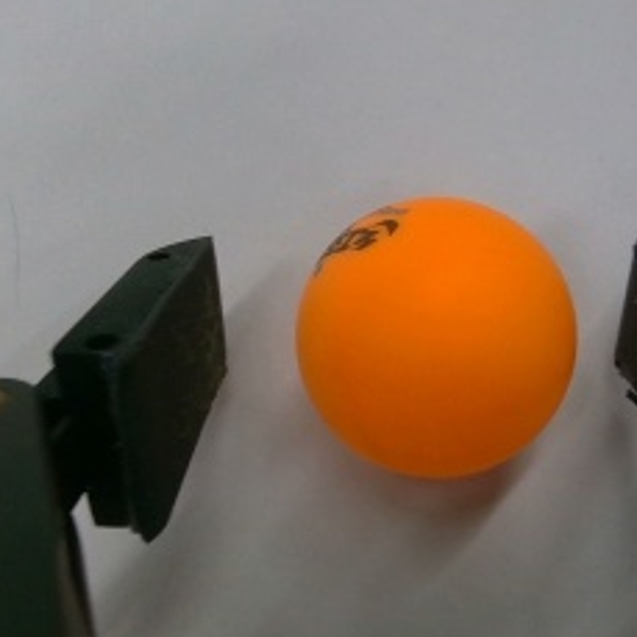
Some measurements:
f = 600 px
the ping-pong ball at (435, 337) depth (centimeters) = 7.2
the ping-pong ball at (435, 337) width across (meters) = 0.037
